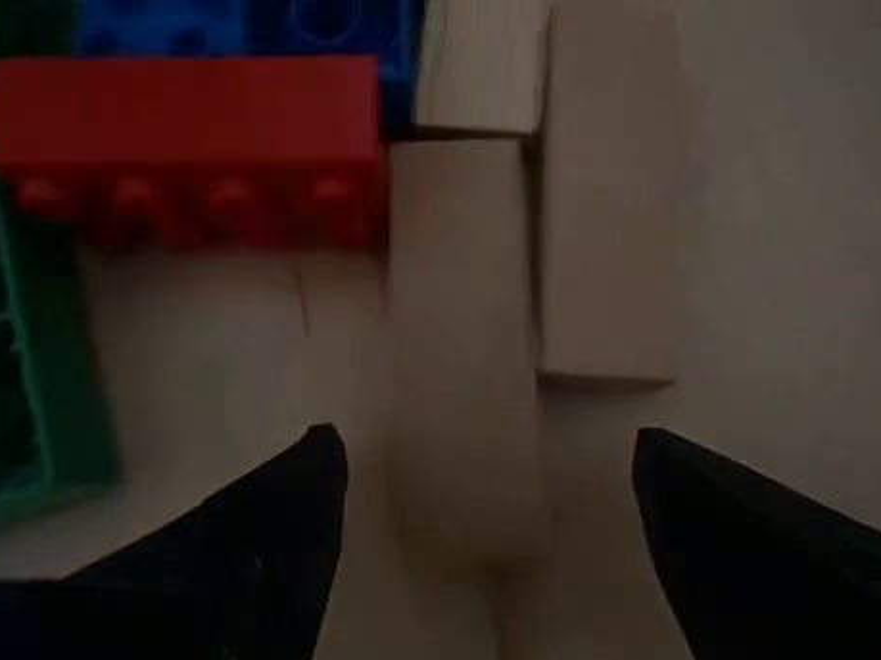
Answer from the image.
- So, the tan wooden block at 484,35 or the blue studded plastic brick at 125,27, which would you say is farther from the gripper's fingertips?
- The blue studded plastic brick
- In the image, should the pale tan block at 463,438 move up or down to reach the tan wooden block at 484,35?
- Up
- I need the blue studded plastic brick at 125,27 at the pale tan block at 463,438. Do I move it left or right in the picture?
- Right
